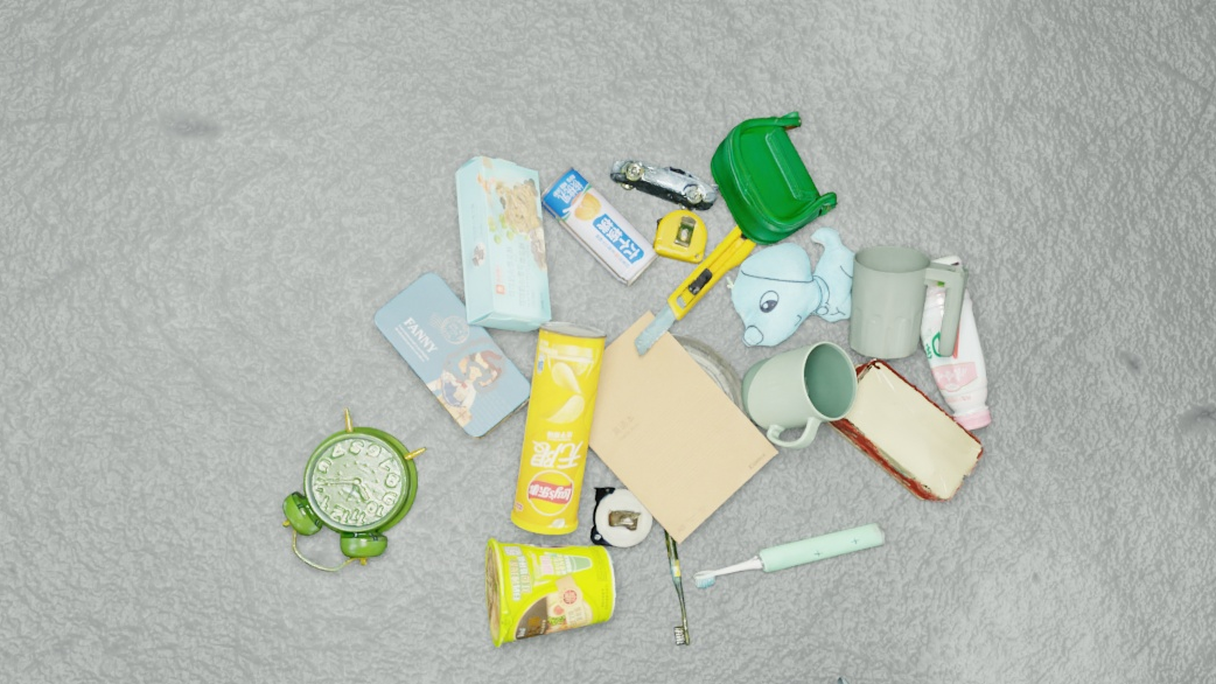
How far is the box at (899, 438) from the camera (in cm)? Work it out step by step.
Opposite edges: (856, 368), (975, 466)
Actual span across the line of sight ≈ 17.3 cm
Apparent span = √((975 − 856)² + (466 − 368)²) = 154 px
Focal length ≈ 1070 px
Distance = focal length × actual span / apparent span = 1070 × 17.3 / 154 = 120.2 cm
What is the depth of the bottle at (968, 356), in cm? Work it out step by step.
Opposite edges: (934, 259), (972, 430)
Actual span across the line of sight ≈ 20.0 cm
Apparent span = √((972 − 934)² + (430 − 259)²) = 175 px
Distance = focal length × actual span / apparent span = 1070 × 20.0 / 175 = 122.3 cm
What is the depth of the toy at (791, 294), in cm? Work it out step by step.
Opposite edges: (731, 299), (854, 254)
Actual span across the line of sight ≈ 14.7 cm
Apparent span = √((854 − 731)² + (299 − 254)²) = 131 px
Distance = focal length × actual span / apparent span = 1070 × 14.7 / 131 = 120.1 cm
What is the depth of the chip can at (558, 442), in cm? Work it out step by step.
Opposite edges: (574, 326), (542, 534)
Actual span across the line of sight ≈ 21.9 cm
Apparent span = √((574 − 542)² + (534 − 326)²) = 210 px
Distance = focal length × actual span / apparent span = 1070 × 21.9 / 210 = 111.6 cm
